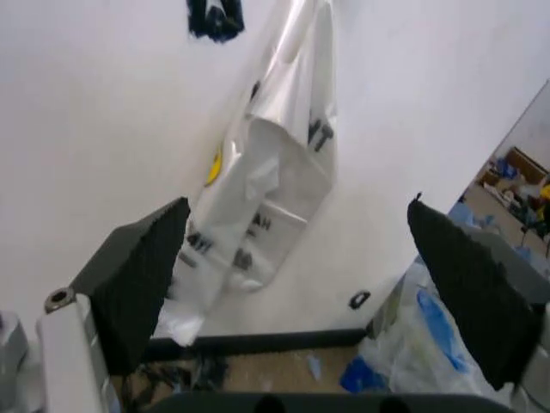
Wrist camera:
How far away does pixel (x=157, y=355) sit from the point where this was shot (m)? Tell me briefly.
The depth of pixel (x=157, y=355) is 0.541 m.
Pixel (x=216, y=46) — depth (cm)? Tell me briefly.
From the lens, pixel (x=216, y=46) is about 31.0 cm away.
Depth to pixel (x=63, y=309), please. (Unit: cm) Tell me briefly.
The z-distance from the camera to pixel (x=63, y=309) is 6.9 cm.
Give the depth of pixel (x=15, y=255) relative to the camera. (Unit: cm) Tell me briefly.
Looking through the camera, pixel (x=15, y=255) is about 35.1 cm away.
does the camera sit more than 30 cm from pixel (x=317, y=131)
yes
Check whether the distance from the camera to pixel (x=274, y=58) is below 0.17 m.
no
